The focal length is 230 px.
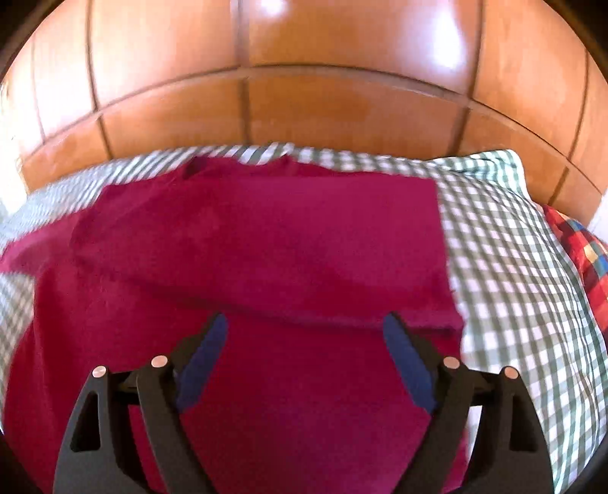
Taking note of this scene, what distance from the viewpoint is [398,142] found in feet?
1.182

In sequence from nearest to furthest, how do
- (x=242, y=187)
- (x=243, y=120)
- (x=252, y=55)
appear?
(x=242, y=187), (x=252, y=55), (x=243, y=120)

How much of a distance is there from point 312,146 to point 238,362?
14.41 inches

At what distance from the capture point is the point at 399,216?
0.185 meters

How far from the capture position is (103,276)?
0.158 metres

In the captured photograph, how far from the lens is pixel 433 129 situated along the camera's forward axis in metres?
0.329

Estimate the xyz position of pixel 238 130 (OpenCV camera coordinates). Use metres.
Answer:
(-0.119, -0.228, 0.377)

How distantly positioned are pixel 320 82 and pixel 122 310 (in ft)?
1.293

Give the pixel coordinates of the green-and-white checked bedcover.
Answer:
(512,274)

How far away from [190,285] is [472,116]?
0.496 m

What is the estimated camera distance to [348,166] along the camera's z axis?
295mm

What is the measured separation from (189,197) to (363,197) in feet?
0.519

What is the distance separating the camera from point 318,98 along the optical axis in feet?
1.058

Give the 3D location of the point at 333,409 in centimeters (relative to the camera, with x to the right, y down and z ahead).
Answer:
(1.7, 8.8, 11.3)

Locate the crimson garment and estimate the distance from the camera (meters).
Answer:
[266,243], 0.171 meters

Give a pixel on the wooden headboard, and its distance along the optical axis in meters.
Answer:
(341,106), 0.329 meters

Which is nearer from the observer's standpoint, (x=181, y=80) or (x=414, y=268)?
(x=414, y=268)

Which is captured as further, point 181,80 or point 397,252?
point 181,80

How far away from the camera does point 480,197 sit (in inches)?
10.89

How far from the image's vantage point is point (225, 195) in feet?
0.647

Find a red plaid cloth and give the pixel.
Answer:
(577, 243)
